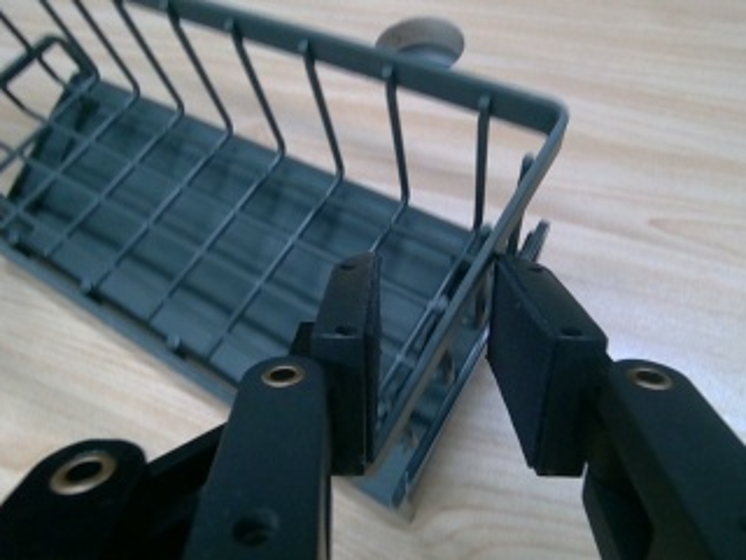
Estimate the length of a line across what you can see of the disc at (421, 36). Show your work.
True size ≈ 4.4 cm
Edges: (390, 28), (462, 48)
Size in the image = √((462 - 390)² + (48 - 28)²) = 75 px
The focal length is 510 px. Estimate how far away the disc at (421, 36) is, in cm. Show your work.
Depth = focal length × true size / size in the image = 510 × 4.4 / 75 = 29.9 cm
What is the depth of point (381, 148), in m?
0.250
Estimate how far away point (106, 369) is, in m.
0.210
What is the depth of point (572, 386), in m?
0.076
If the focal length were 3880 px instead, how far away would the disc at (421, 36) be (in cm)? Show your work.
Depth = focal length × true size / size in the image = 3880 × 4.4 / 75 = 227.6 cm
